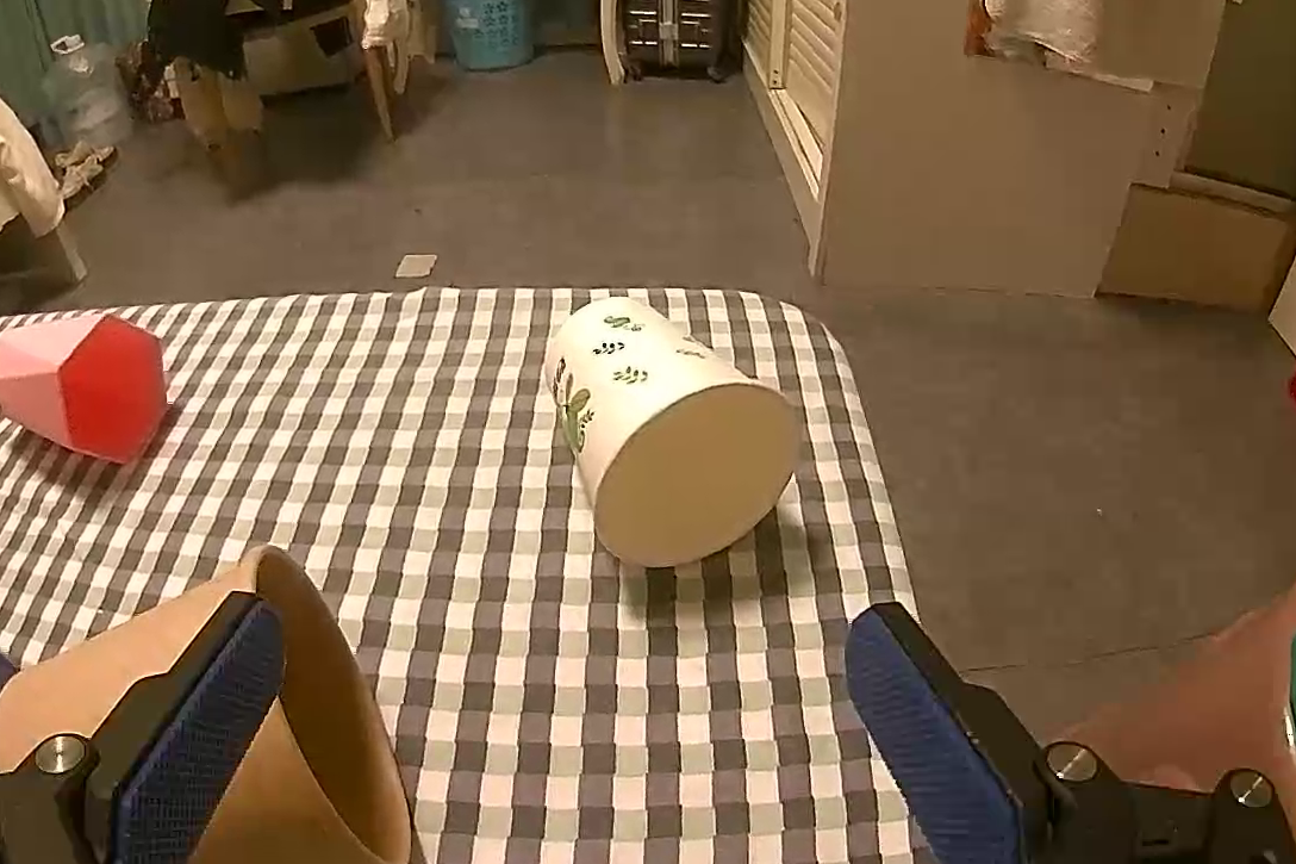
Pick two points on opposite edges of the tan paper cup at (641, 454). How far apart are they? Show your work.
Actual size: about 6.5 cm
Edges: (594, 527), (710, 350)
Size in pixels = sqrt((710 - 594)^2 + (527 - 350)^2) = 212 px
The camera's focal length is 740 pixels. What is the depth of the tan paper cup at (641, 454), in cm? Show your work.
Depth = focal length * actual size / size in pixels = 740 * 6.5 / 212 = 22.7 cm
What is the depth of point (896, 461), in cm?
96.5
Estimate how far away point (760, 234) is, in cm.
142.6
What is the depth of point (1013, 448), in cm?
95.7
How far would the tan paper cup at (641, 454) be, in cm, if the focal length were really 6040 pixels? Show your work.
Depth = focal length * actual size / size in pixels = 6040 * 6.5 / 212 = 185.2 cm
